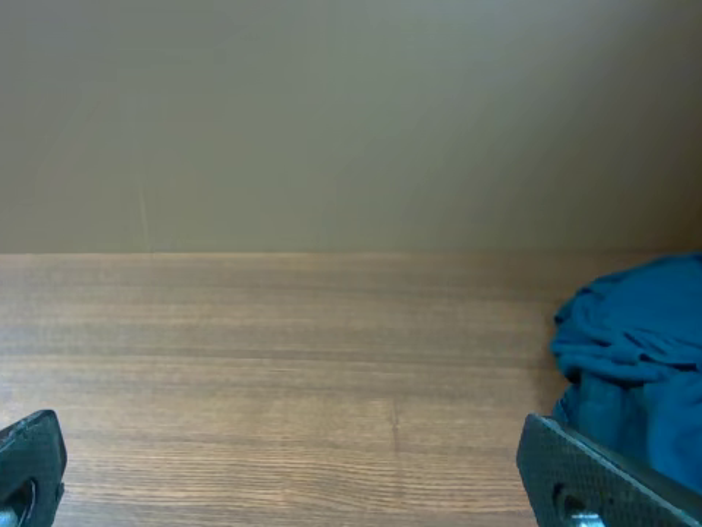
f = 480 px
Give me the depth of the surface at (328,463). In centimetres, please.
Maybe 32.2 cm.
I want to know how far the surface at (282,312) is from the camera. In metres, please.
It's 0.492 m away.
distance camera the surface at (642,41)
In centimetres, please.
Its depth is about 53.6 cm.
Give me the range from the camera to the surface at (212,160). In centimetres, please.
Estimated at 56.3 cm.
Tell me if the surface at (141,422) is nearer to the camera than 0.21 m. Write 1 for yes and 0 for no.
0
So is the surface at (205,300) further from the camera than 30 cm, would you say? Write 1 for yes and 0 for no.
1
